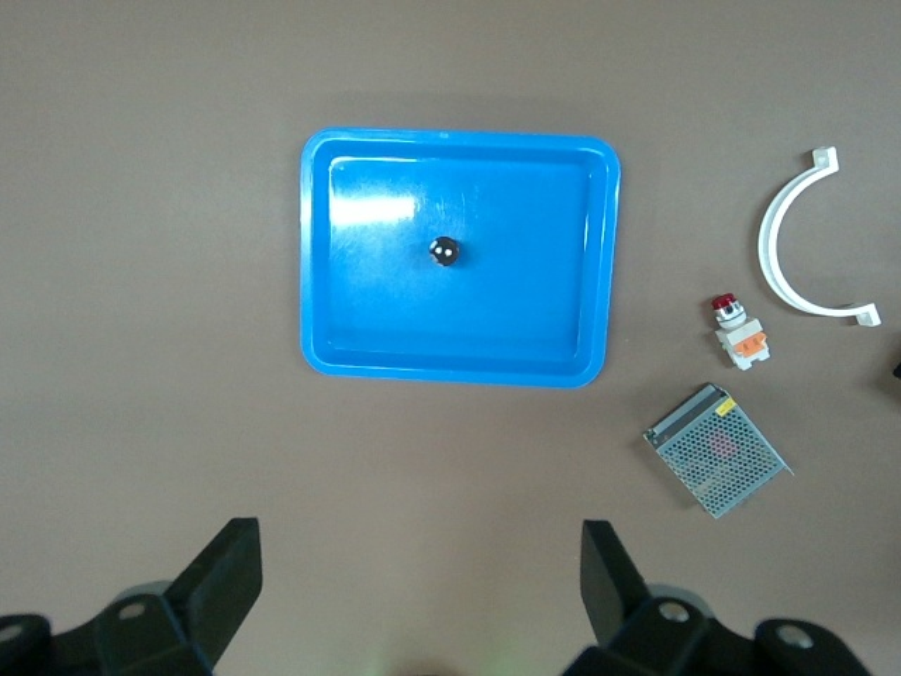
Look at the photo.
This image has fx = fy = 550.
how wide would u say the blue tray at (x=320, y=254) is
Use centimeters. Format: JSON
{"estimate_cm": 33.1}
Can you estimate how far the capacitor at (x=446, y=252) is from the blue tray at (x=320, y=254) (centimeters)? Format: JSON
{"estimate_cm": 14.6}
